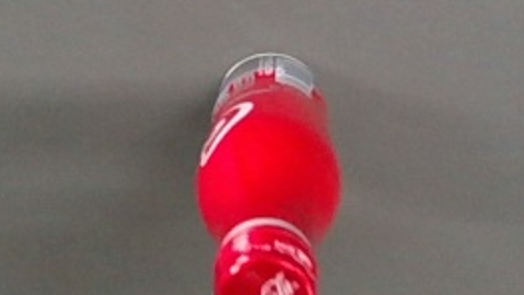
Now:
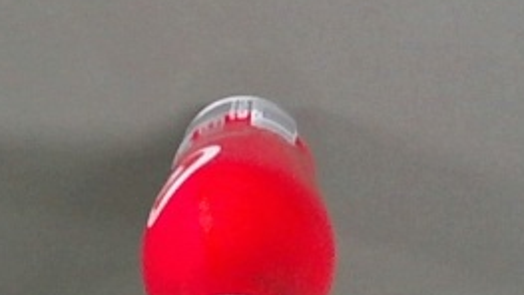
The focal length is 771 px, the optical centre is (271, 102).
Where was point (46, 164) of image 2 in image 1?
[77, 126]
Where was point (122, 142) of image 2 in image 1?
[143, 102]
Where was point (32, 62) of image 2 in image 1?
[57, 34]
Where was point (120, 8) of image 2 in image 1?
out of view
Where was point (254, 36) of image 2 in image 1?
out of view
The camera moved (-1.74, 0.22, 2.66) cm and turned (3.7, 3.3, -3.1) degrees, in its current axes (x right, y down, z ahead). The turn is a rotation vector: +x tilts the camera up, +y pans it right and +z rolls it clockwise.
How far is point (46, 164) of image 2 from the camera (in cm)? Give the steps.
Match in image 1: (77, 126)
Lens distortion: small
Without the rotation = (77, 126) rotated by (-3.7, -3.3, 3.1) degrees = (26, 165)
Shift in x = 26 − 46 = -20 px
Pixels from centre = 26 − 271 = -245 px
Depth = (focal length × move right − pixels from centre × move ahead) / shift = (771 × (-1.74) − (-245) × 2.66) / (-20) = (-1341.54 − (-651.7)) / (-20) = -689.84 / (-20) = 34.5 cm
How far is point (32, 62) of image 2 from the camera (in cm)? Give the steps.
Match in image 1: (57, 34)
Lens distortion: small
Without the rotation = (57, 34) rotated by (-3.7, -3.3, 3.1) degrees = (12, 70)
Shift in x = 12 − 32 = -20 px
Pixels from centre = 12 − 271 = -259 px
Depth = (focal length × move right − pixels from centre × move ahead) / shift = (771 × (-1.74) − (-259) × 2.66) / (-20) = (-1341.54 − (-688.94)) / (-20) = -652.6 / (-20) = 32.6 cm
